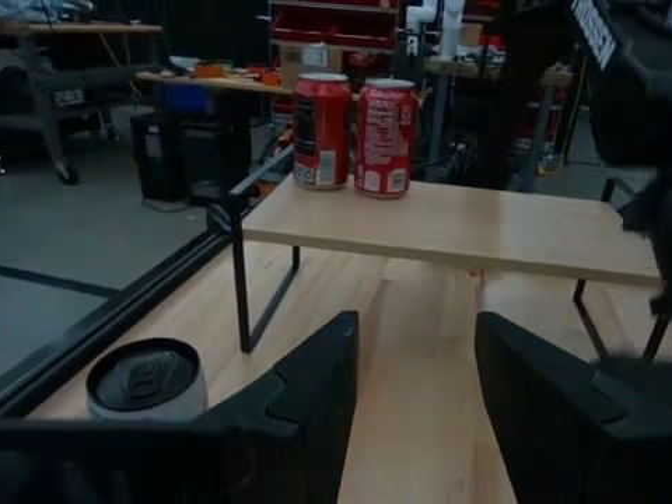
How far do I shift left or right to line up with the red can @ x=322, y=91? Round it. -> The left-right offset of the red can @ x=322, y=91 with respect to the end effector is 0.07 m left.
How far above or below the gripper's pointing line is the red can @ x=322, y=91 in the wrist camera image? Round it. -> Seen from the wrist camera, the red can @ x=322, y=91 sits off the gripper axis vertically, at 0.06 m up.
How far forward of the tool tip is the red can @ x=322, y=91, along the tool axis? Round it. -> Moving straight along its axis, the tool tip reaches the level of the red can @ x=322, y=91 after 0.42 m.
